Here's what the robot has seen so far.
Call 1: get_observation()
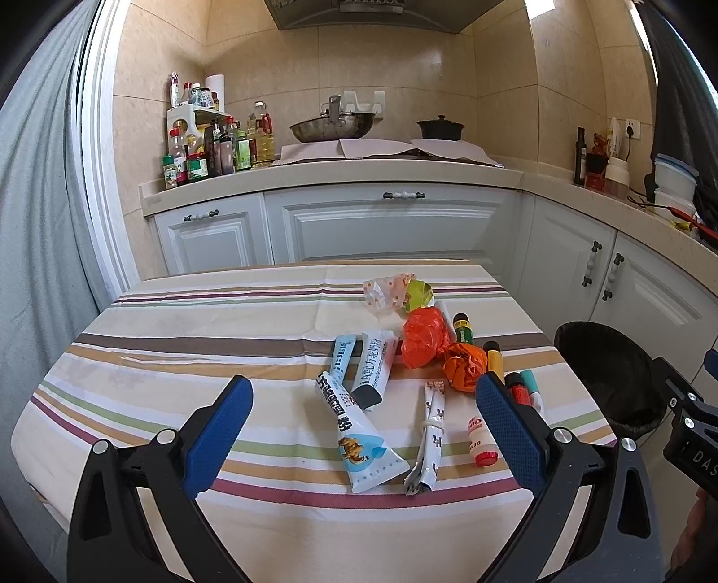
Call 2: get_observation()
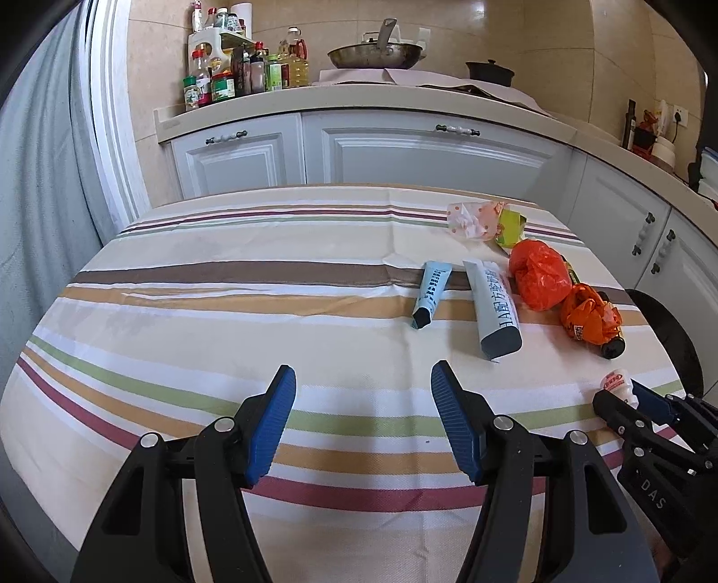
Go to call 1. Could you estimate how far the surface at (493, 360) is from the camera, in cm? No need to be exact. 24 cm
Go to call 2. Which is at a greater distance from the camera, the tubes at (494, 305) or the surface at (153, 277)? The surface at (153, 277)
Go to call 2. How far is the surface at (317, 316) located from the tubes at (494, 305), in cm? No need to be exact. 12 cm
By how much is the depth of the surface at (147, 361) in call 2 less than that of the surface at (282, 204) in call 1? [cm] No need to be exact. 56 cm
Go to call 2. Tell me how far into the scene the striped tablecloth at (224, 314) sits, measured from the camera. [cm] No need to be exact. 20 cm
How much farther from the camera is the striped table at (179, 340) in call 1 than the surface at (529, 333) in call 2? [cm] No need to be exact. 13 cm
